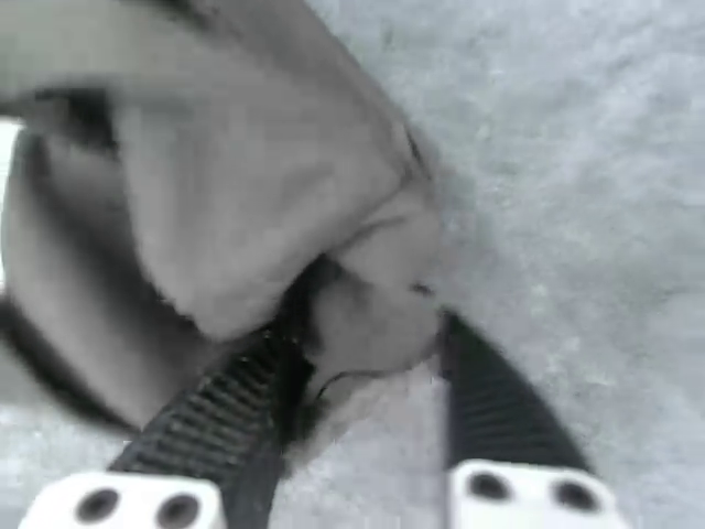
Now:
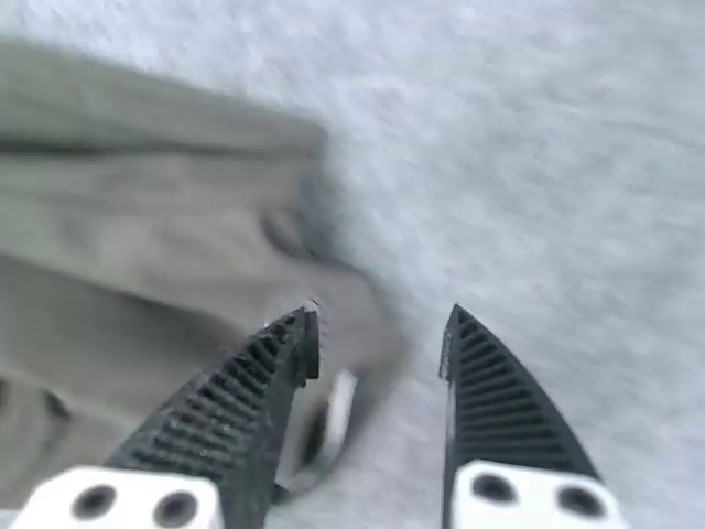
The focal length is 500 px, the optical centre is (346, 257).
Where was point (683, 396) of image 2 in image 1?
[645, 455]
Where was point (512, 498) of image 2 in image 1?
on the gripper
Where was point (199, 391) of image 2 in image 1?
on the gripper
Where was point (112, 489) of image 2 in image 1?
on the gripper
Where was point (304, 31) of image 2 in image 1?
out of view
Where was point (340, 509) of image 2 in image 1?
out of view
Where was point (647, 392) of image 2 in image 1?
[593, 447]
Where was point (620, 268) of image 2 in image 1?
[571, 273]
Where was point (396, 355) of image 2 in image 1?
hidden
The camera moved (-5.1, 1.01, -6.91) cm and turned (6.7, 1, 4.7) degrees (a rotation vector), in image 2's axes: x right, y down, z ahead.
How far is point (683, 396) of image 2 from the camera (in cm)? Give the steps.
Match in image 1: (645, 455)
Lens distortion: small
Corrected for the turn = (645, 455) rotated by (-6.7, -1, -4.7) degrees = (667, 497)
Disparity in y = 497 − 396 = 101 px
Pixels from centre = 497 − 257 = 240 px
Depth = (focal length × move down − pixels from centre × move ahead) / disparity = (500 × 1.01 − 240 × (-6.91)) / 101 = (505 − (-1658.4)) / 101 = 2163.4 / 101 = 21.4 cm
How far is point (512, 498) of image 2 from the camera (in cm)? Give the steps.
Match in image 1: it moves with the camera, so can't triangulate
Depth ≈ 7.3 cm
